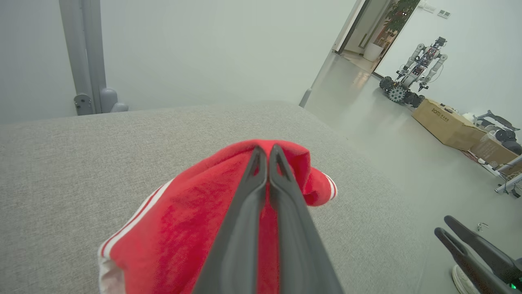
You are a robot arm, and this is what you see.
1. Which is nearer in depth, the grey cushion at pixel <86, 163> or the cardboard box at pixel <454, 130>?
the grey cushion
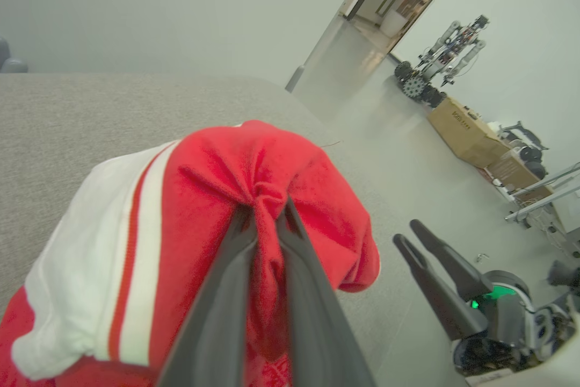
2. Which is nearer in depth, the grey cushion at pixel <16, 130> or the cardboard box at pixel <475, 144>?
the grey cushion
